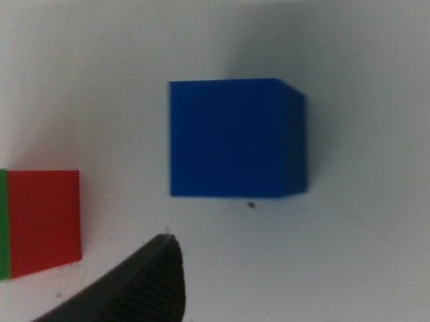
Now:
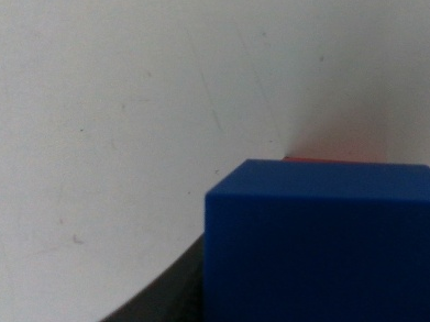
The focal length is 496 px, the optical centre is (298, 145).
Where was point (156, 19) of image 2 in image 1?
out of view
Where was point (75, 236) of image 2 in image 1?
out of view
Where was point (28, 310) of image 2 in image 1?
out of view
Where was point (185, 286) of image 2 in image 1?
on the gripper
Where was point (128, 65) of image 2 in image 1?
out of view
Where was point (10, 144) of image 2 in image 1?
out of view
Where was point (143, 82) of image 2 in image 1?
out of view
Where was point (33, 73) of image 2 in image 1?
out of view
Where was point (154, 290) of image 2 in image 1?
on the gripper
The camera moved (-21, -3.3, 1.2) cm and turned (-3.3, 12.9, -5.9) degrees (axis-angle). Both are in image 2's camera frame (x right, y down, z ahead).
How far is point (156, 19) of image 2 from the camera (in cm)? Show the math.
In image 1: out of view, so can't triangulate
Depth by eye ≈ 22.6 cm
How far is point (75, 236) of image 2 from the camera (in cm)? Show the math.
In image 1: out of view, so can't triangulate
Depth by eye ≈ 22.3 cm
